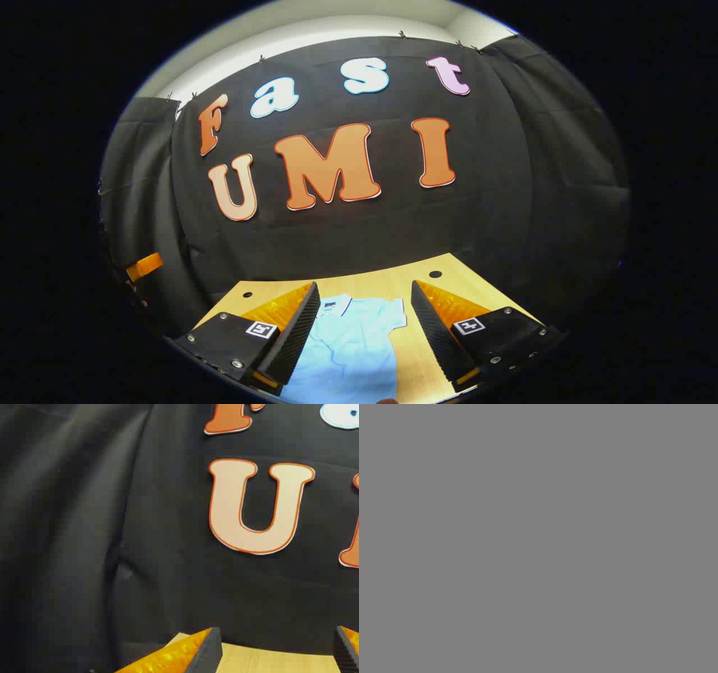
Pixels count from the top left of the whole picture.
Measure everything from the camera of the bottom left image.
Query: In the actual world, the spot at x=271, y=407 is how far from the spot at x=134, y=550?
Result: 27.8 inches
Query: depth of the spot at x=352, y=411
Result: 18.7 inches
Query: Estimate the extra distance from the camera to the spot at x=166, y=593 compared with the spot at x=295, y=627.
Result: 7.7 inches
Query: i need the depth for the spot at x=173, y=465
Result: 30.7 inches
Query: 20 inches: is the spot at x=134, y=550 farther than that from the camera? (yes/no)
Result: Yes
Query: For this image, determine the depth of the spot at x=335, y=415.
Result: 19.8 inches
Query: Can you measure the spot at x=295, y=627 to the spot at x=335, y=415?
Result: 31.8 inches
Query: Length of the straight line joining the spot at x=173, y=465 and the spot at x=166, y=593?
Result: 19.8 inches
